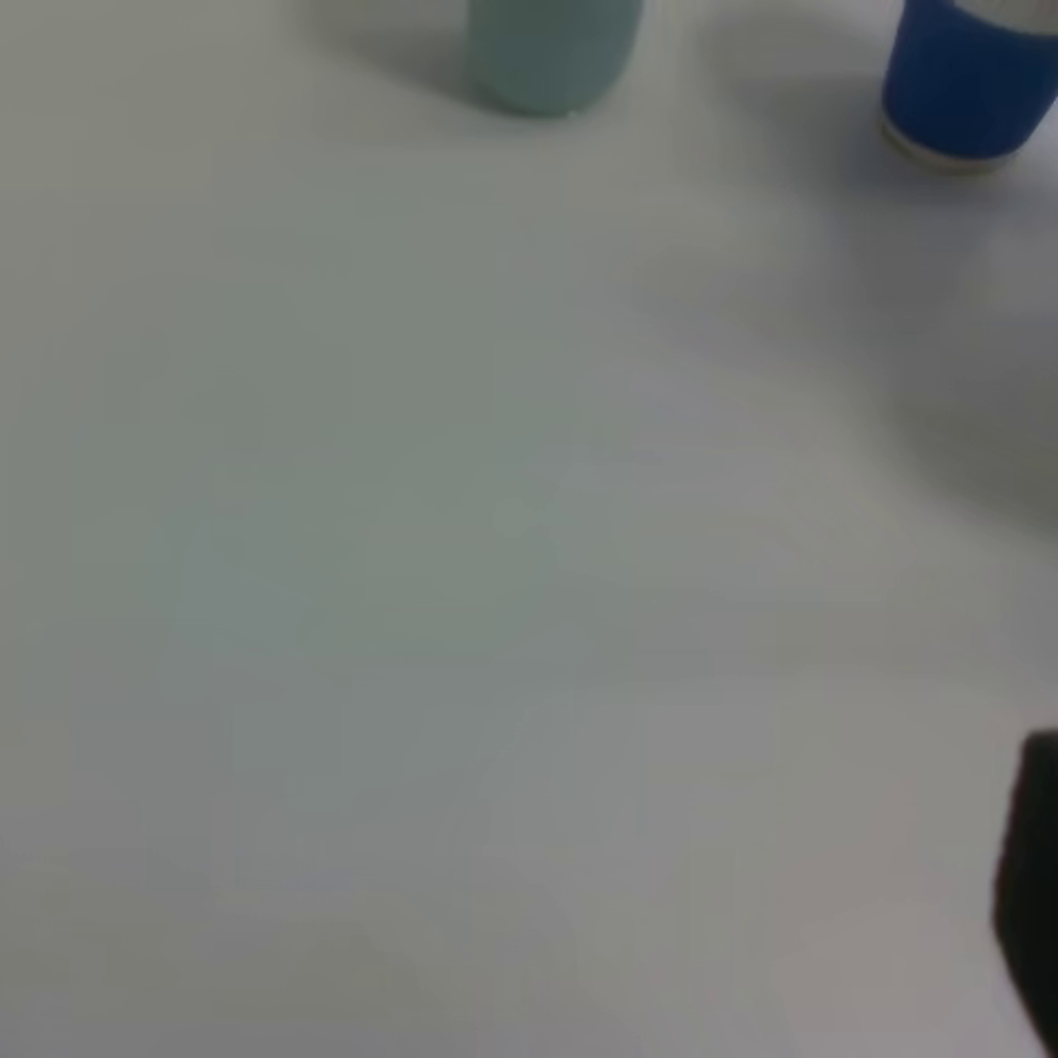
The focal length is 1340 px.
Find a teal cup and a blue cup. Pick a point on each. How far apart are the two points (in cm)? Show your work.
Teal cup: at (552, 51), depth: about 43.9 cm
Blue cup: at (970, 87), depth: about 41.3 cm
Offset across the image: about 12.5 cm
Depth offset = 43.9 - 41.3 = 2.6 cm
Distance = sqrt(offset across the image^2 + depth offset^2) = sqrt(12.5^2 + 2.6^2) = 12.8 cm
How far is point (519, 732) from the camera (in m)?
0.320
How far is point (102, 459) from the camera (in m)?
0.376
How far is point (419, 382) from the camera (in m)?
0.395
